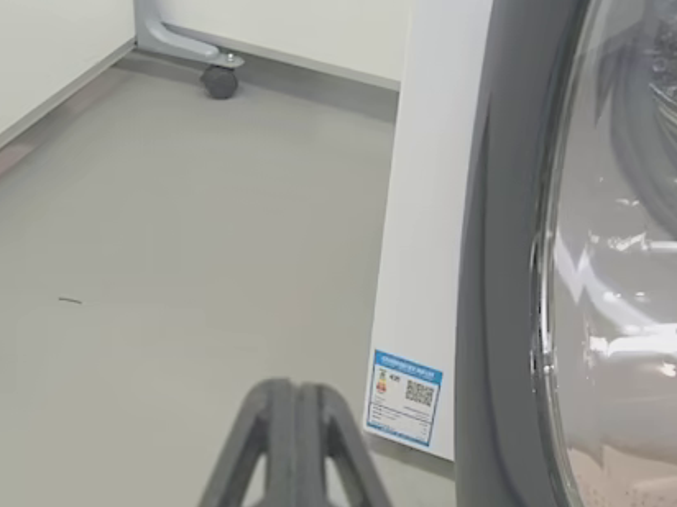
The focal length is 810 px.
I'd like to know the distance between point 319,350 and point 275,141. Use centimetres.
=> Roughly 41.3 cm.
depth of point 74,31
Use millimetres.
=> Roughly 1225 mm.
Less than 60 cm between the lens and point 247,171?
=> Nope.
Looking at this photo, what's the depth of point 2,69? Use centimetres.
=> Roughly 109.2 cm.
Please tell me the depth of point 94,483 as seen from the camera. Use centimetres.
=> Roughly 63.4 cm.
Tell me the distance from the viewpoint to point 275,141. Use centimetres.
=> Roughly 112.6 cm.
